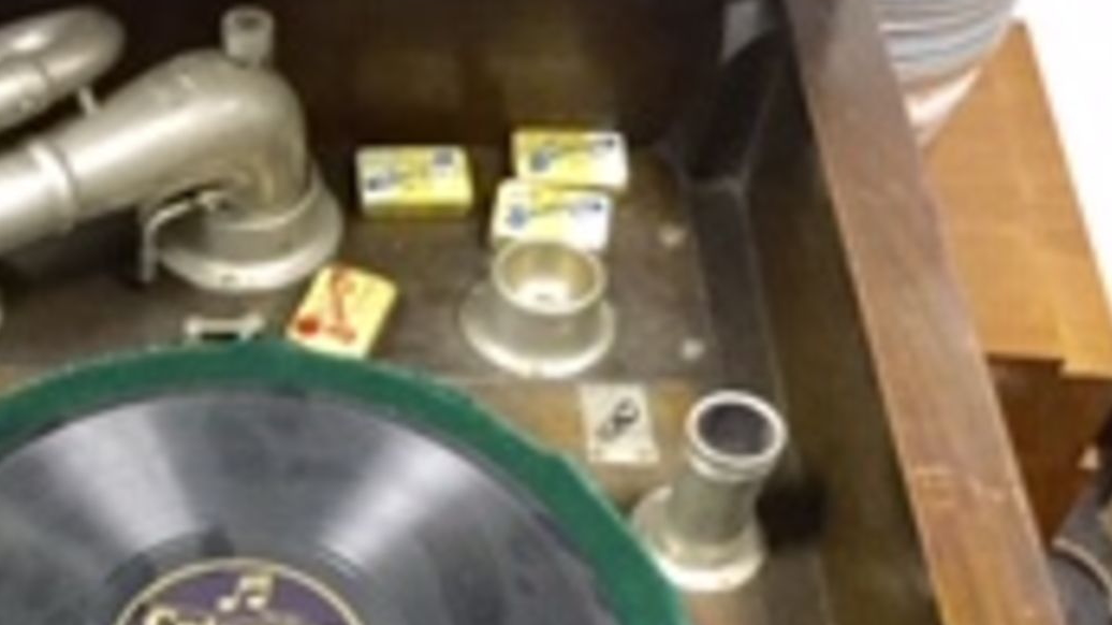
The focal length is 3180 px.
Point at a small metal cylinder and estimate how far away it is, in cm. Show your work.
Position in the image: (716, 493)
Opposite edges: (687, 587), (746, 392)
Size in the image = √((746 − 687)² + (587 − 392)²) = 204 px
Actual size ≈ 7.0 cm
Distance = focal length × actual size ÷ size in the image = 3180 × 7.0 ÷ 204 = 109.1 cm
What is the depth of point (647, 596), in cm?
106.7
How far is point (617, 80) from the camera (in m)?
1.20
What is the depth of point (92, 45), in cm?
113.1
